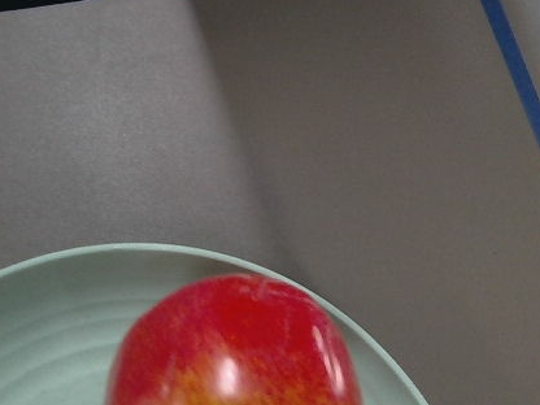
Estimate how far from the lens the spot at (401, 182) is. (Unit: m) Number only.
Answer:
0.274
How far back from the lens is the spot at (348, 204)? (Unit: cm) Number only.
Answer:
26.5
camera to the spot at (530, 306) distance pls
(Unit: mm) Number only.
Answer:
268
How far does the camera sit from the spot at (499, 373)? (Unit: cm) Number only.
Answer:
25.5
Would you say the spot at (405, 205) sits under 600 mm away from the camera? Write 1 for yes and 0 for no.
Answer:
1
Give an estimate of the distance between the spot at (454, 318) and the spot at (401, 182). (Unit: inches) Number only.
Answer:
2.5
